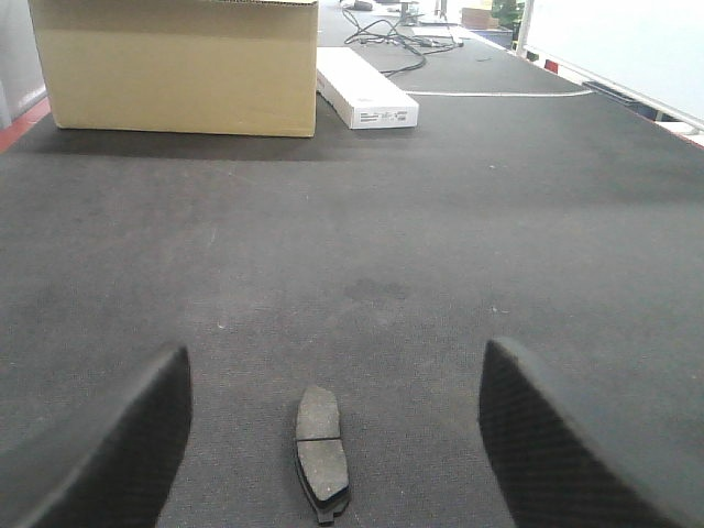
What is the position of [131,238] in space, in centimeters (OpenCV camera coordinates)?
(-24.8, -0.1, 64.9)

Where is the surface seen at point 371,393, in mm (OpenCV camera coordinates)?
(27, 128, 451)

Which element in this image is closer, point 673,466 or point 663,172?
point 673,466

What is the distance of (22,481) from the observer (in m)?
0.071

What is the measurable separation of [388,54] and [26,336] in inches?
58.36

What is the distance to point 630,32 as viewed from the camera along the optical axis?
4.411 ft

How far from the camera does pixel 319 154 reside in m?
0.931

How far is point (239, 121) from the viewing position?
97.2 cm

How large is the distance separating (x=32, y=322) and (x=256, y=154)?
0.488m

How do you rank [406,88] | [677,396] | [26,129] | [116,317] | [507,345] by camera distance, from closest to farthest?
1. [507,345]
2. [677,396]
3. [116,317]
4. [26,129]
5. [406,88]

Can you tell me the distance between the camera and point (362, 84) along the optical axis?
46.25 inches

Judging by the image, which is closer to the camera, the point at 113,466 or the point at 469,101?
the point at 113,466

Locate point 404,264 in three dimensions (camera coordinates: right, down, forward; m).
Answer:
(0.076, 0.029, 0.630)

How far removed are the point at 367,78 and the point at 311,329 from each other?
83.2 centimetres

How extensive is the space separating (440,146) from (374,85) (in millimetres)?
265

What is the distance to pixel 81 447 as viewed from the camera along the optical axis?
0.260 ft

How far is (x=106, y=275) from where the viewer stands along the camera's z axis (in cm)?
58.0

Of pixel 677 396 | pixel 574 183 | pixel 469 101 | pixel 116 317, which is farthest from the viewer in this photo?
pixel 469 101

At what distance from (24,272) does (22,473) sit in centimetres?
58.1

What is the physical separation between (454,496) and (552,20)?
1.707 meters

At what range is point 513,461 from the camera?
10.3 centimetres

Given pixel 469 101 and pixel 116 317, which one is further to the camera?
pixel 469 101

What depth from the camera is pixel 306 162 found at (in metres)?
0.897
